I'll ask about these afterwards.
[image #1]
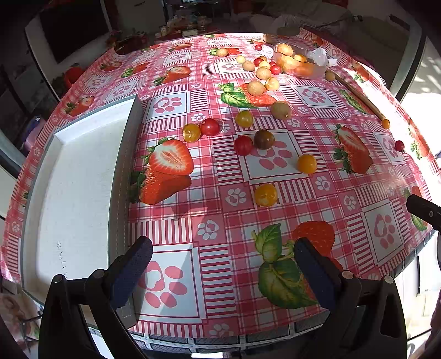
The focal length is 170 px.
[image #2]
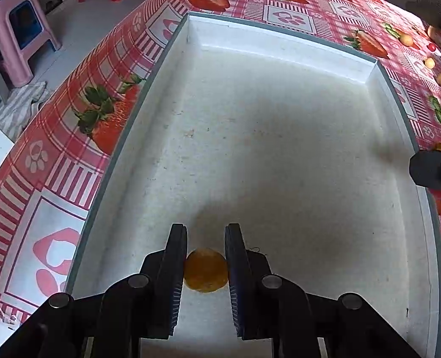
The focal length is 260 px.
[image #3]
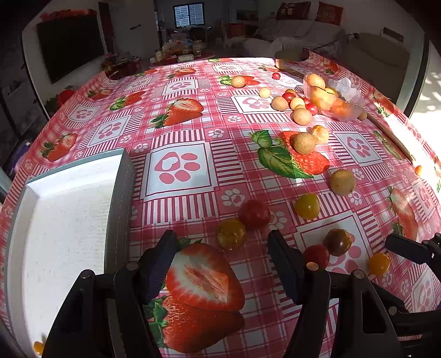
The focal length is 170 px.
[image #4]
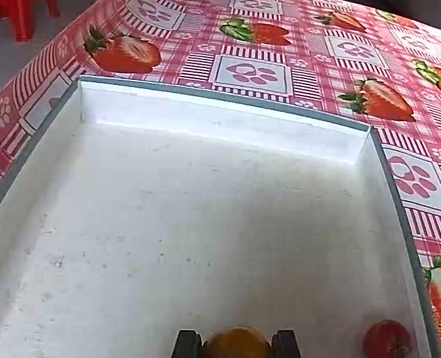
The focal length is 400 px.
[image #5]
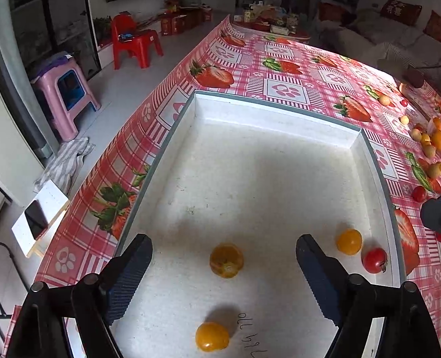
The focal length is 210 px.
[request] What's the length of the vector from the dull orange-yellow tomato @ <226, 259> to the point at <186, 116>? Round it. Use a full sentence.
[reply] The straight-line distance between the dull orange-yellow tomato @ <226, 259> and the point at <186, 116> is 0.15 meters.
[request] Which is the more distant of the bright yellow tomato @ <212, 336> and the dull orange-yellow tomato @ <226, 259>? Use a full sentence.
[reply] Between the bright yellow tomato @ <212, 336> and the dull orange-yellow tomato @ <226, 259>, the object deeper in the scene is the dull orange-yellow tomato.
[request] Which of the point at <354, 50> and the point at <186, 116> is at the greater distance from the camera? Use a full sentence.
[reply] Of the point at <354, 50> and the point at <186, 116>, the one farther from the camera is the point at <354, 50>.
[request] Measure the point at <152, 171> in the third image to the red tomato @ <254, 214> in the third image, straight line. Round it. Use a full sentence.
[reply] The red tomato @ <254, 214> in the third image lies at a distance from the point at <152, 171> in the third image of about 0.11 meters.
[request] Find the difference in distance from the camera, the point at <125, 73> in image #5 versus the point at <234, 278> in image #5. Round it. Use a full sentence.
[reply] Measured from the camera, the point at <125, 73> in image #5 sits behind the point at <234, 278> in image #5 by 1.42 meters.
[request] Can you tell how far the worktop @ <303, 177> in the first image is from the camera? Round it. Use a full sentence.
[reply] The worktop @ <303, 177> in the first image appears at a camera distance of 0.17 meters.
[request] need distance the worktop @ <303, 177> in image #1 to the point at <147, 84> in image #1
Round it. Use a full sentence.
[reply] The vector from the worktop @ <303, 177> in image #1 to the point at <147, 84> in image #1 has a length of 0.33 meters.
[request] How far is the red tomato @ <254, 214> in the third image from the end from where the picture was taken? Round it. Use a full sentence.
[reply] Looking through the camera, the red tomato @ <254, 214> in the third image from the end is about 0.12 meters away.
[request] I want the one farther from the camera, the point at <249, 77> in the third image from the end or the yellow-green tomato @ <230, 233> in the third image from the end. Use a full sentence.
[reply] Ranking the point at <249, 77> in the third image from the end and the yellow-green tomato @ <230, 233> in the third image from the end by depth, the farther comes out as the point at <249, 77> in the third image from the end.
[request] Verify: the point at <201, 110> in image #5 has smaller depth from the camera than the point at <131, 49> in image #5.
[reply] Yep
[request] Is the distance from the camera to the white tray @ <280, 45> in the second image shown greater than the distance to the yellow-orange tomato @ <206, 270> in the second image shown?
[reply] Yep
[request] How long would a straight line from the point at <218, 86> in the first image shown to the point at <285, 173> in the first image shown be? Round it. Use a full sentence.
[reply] The distance from the point at <218, 86> in the first image shown to the point at <285, 173> in the first image shown is 0.19 meters.
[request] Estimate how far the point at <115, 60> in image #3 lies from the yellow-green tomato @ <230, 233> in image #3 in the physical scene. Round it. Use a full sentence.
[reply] As the crow flies, the yellow-green tomato @ <230, 233> in image #3 to the point at <115, 60> in image #3 is 3.97 meters.
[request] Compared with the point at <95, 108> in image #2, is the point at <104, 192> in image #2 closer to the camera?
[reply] Yep
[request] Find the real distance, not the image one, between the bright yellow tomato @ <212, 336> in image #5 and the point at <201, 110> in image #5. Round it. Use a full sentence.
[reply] The Euclidean distance from the bright yellow tomato @ <212, 336> in image #5 to the point at <201, 110> in image #5 measures 0.22 meters.
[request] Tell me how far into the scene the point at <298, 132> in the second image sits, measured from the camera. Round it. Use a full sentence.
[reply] The point at <298, 132> in the second image has a depth from the camera of 0.19 meters.
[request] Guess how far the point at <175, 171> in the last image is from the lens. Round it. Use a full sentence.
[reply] By my estimate, the point at <175, 171> in the last image is 0.19 meters from the camera.
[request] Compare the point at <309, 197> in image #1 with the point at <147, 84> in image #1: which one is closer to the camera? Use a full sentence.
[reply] Measured from the camera, the closer of the point at <309, 197> in image #1 and the point at <147, 84> in image #1 is the point at <309, 197> in image #1.
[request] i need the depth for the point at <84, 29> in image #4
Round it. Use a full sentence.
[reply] In camera coordinates, the point at <84, 29> in image #4 has a depth of 0.33 meters.
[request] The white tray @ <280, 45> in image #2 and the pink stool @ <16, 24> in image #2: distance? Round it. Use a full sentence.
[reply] The 3D distance between the white tray @ <280, 45> in image #2 and the pink stool @ <16, 24> in image #2 comes to 1.28 meters.
